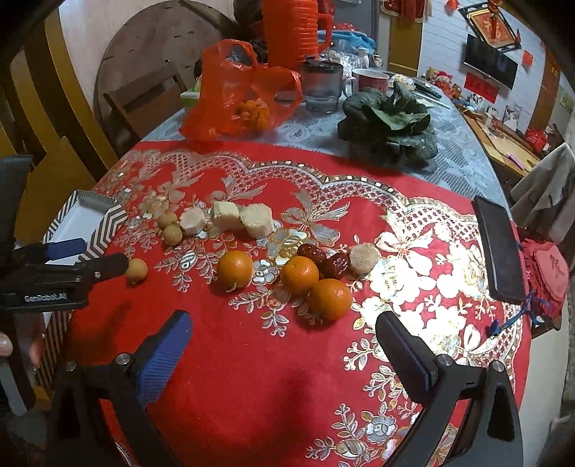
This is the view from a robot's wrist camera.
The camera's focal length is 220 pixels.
In reality, the round orange located at (300, 273) is 3.2 cm wide.
Relative to the camera, the round orange located at (300, 273) sits at a depth of 17.7 cm.
The depth at the red plastic bag located at (236, 89) is 24.8 cm.
